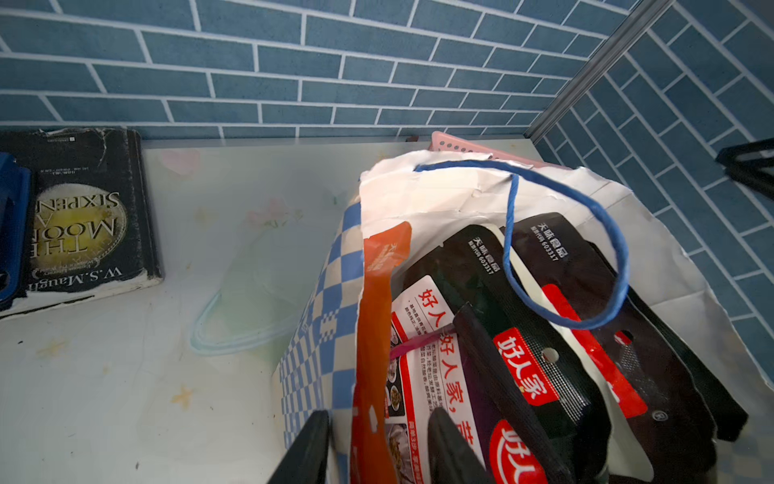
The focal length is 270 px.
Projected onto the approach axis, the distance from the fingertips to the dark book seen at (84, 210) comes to twenty-five centimetres.
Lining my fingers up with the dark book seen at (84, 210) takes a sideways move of thirty-four centimetres to the left.
